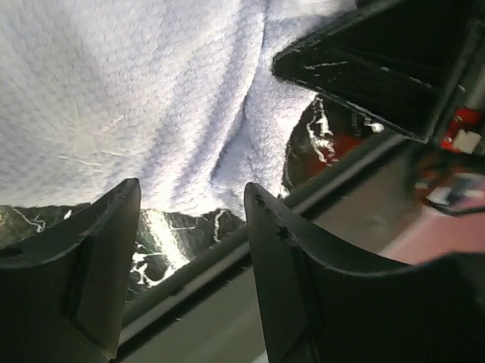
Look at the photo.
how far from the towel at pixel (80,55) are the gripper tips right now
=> Approximately 7.7 cm.
